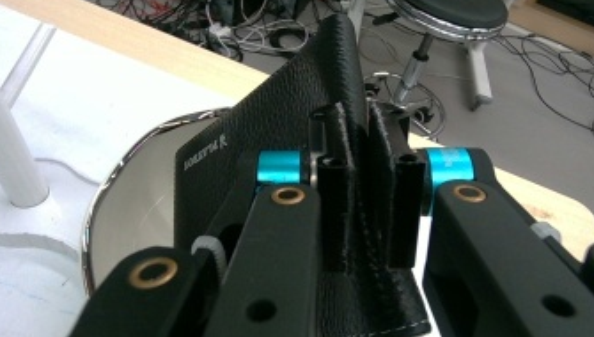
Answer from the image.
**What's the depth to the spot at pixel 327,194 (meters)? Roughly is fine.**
about 0.09 m

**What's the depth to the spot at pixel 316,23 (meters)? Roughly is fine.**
about 1.69 m

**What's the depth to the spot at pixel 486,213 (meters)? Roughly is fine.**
about 0.07 m

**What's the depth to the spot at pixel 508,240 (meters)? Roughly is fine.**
about 0.06 m

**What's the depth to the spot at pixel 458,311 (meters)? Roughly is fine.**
about 0.07 m

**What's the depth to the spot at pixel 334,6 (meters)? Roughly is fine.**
about 1.78 m

